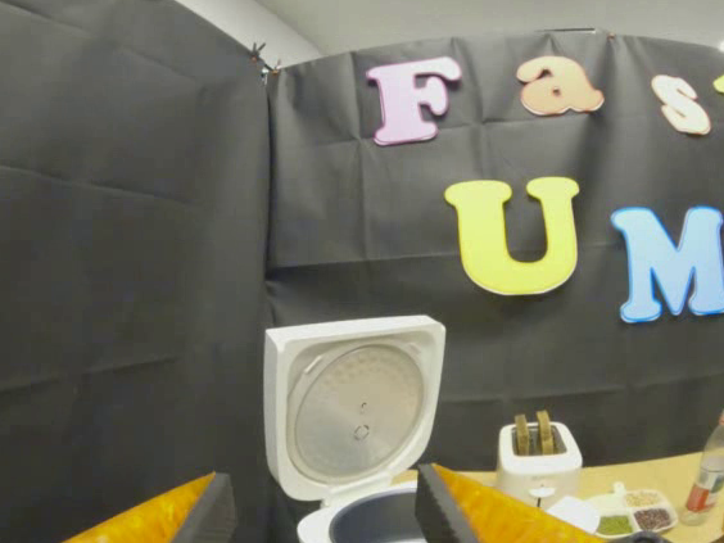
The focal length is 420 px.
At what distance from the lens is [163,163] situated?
86.6cm

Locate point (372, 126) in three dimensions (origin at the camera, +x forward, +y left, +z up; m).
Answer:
(1.197, -0.042, 0.509)

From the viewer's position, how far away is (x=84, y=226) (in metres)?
0.639

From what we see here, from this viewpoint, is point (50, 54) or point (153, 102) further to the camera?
point (153, 102)

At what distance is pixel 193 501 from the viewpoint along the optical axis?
107 mm

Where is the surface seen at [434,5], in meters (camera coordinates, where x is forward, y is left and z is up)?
(2.356, -0.585, 2.189)

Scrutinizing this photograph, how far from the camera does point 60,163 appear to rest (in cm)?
58.9

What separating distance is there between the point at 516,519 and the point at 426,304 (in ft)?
3.070

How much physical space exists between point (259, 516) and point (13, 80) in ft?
4.394

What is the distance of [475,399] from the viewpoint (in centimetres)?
93.8

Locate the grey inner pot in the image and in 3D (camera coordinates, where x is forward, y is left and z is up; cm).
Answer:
(383, 529), at (46.1, -4.0, -40.0)

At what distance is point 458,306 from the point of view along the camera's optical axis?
3.271 feet

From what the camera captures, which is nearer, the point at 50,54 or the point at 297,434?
the point at 297,434

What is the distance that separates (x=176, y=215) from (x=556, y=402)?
1048 millimetres

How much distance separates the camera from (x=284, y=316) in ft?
3.763

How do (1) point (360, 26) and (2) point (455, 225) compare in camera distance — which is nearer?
(2) point (455, 225)

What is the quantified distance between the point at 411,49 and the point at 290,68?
1.522 feet

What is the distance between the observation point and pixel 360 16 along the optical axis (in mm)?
2576
